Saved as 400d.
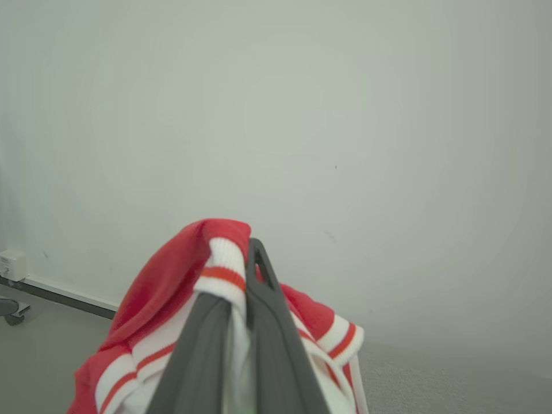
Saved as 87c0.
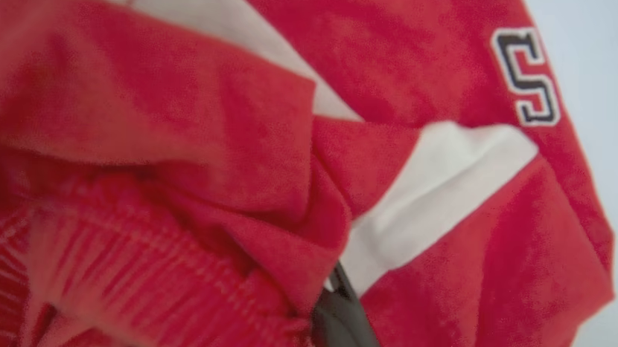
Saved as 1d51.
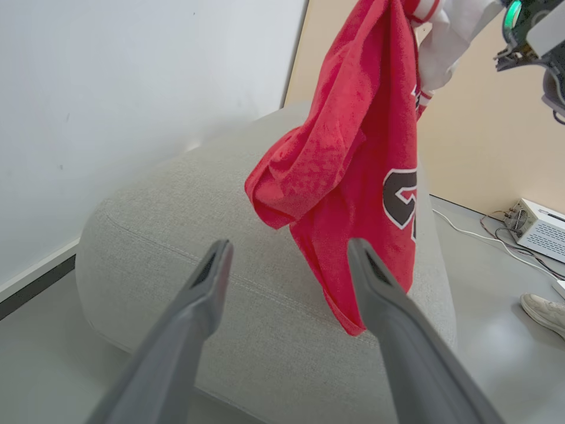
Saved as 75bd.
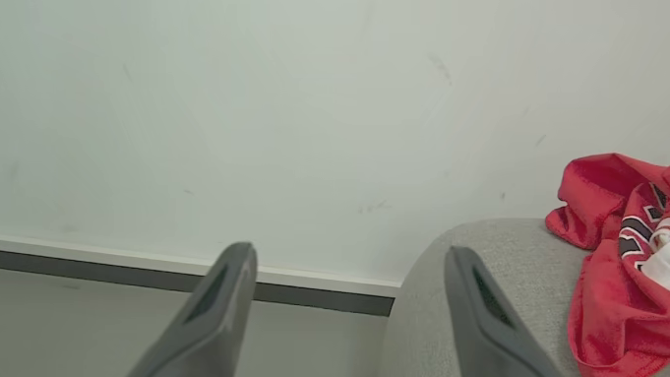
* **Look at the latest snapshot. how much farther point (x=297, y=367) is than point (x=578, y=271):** 34.3 cm.
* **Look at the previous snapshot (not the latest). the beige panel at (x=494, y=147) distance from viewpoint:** 138.8 cm.
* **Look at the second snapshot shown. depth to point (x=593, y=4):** 10.3 cm.
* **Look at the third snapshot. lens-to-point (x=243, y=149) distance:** 58.3 cm.
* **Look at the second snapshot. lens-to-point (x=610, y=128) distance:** 10.9 cm.
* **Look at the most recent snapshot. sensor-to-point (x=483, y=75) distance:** 64.7 cm.
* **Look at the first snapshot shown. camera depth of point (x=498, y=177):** 57.2 cm.
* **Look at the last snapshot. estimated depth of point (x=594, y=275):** 32.0 cm.
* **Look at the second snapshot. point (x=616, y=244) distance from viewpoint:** 11.2 cm.
